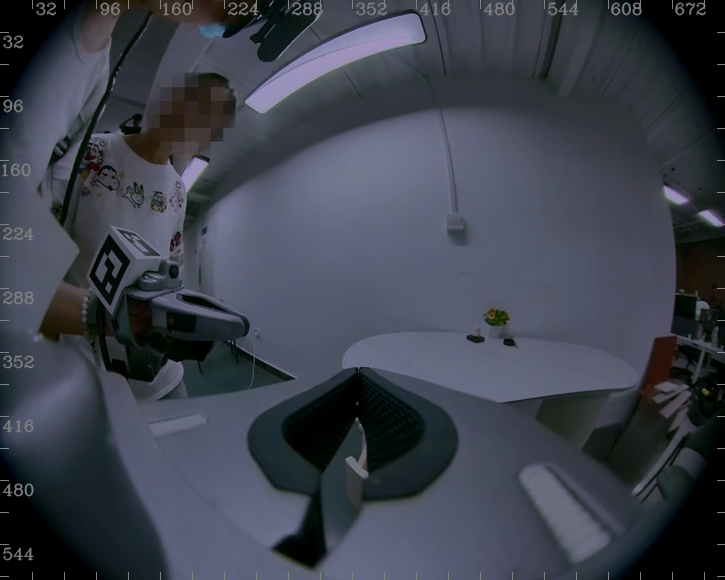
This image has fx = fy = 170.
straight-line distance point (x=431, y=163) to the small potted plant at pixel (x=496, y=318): 0.907 m
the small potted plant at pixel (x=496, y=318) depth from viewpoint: 0.675 m
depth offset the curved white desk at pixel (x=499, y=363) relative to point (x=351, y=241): -0.597 m
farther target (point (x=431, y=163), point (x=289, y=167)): Point (x=289, y=167)
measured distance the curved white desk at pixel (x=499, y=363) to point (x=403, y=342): 0.382 m
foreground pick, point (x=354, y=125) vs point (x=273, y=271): Point (x=354, y=125)
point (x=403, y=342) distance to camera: 0.717 m
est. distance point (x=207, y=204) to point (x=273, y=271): 2.663 m
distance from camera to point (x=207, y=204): 2.384 m
